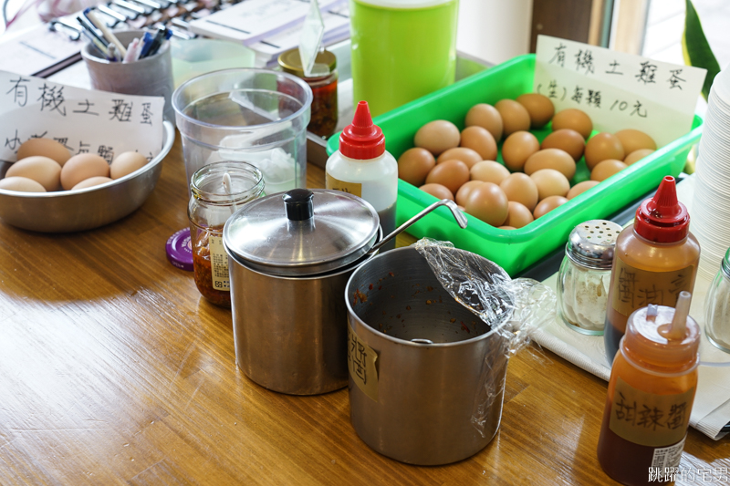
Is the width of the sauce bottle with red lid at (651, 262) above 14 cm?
No

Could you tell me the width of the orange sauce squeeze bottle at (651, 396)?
6.3 cm

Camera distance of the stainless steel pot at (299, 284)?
85.5 cm

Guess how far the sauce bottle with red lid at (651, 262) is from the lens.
85.7 cm

